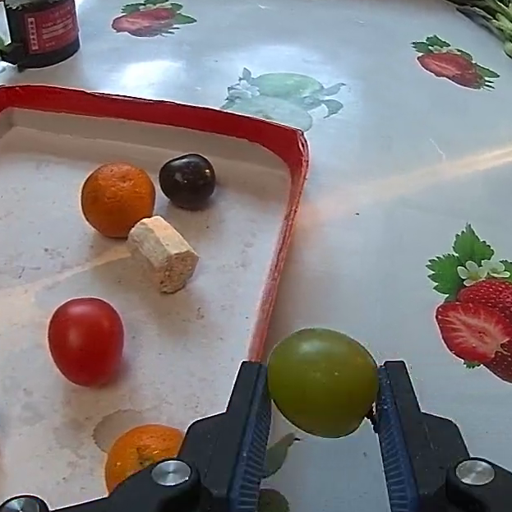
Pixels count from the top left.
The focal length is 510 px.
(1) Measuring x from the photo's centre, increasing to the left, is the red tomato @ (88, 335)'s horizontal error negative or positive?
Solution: Positive
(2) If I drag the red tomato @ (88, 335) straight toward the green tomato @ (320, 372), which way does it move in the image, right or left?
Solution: Right
